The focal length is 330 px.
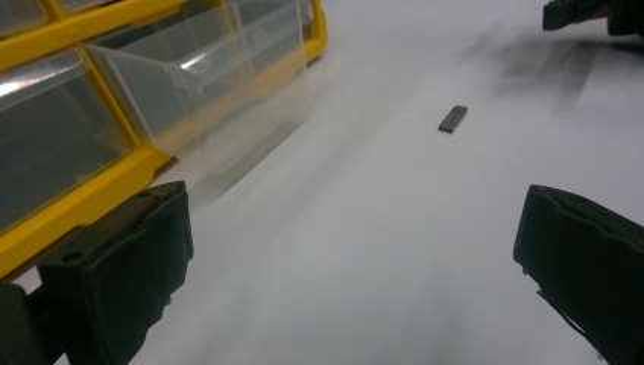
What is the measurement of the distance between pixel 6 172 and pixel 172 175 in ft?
0.32

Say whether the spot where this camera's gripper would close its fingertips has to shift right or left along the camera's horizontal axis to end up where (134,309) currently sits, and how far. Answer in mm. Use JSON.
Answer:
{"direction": "left", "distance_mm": 47}

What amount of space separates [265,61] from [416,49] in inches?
9.49

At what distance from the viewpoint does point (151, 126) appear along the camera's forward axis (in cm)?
23.0

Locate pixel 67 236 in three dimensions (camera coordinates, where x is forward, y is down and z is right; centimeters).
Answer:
(22.4, 3.7, -17.4)

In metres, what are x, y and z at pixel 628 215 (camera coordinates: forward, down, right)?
(0.191, 0.019, 0.178)

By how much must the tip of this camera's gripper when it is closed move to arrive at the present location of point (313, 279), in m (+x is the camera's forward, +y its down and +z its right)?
(0.071, 0.046, -0.014)

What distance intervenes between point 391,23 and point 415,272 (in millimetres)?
406

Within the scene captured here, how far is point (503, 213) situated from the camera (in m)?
0.20

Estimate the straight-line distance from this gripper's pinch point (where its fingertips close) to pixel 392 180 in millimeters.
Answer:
129

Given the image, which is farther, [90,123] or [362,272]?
[90,123]

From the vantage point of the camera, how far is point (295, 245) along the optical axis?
0.666 ft

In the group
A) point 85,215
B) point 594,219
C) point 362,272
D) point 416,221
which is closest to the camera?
point 594,219

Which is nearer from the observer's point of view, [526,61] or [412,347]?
[412,347]

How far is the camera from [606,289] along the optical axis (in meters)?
0.07

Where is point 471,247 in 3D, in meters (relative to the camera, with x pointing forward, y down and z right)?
(0.188, 0.037, 0.086)

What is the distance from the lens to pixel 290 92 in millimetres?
265

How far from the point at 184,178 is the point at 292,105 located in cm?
10.6

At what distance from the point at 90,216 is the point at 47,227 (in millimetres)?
25

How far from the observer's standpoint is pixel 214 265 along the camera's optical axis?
0.20 metres

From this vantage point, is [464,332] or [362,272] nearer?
[464,332]

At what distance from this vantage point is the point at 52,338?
5.5 centimetres

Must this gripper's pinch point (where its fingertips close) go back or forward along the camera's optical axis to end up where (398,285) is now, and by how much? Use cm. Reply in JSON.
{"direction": "forward", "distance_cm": 6.3}

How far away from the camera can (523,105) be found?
28.4 centimetres

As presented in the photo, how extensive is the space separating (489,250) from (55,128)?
0.906 feet

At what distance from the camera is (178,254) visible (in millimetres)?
81

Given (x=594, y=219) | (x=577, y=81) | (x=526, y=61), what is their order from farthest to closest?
(x=526, y=61), (x=577, y=81), (x=594, y=219)
